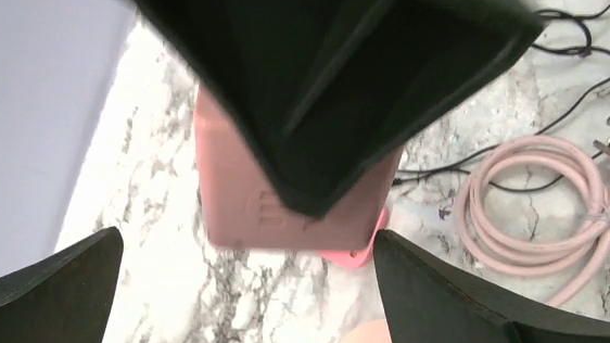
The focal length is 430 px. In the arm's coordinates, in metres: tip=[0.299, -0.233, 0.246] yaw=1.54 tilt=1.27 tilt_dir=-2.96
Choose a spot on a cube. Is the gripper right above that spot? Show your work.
Cube: pixel (240, 180)
Going straight down, the gripper lands at: (246, 239)
Offset right in the image ≈ 0.012 m
Offset up in the image ≈ 0.013 m
Image right, in the arm's axes = (cos(yaw), sin(yaw)) = (cos(1.54), sin(1.54)) = (0.031, 1.000)
Image up, in the arm's axes = (-sin(yaw), cos(yaw)) = (-1.000, 0.031)
Move = offset right * image right + offset up * image up = 0.012 * (0.031, 1.000) + 0.013 * (-1.000, 0.031) = (-0.013, 0.012) m
New position = tip + move = (0.299, -0.233) + (-0.013, 0.012) = (0.286, -0.221) m
Length of the move = sqrt((-0.013)^2 + 0.012^2) = 0.018 m
Lined up (within 0.02 m)? 0.018 < 0.02, so yes
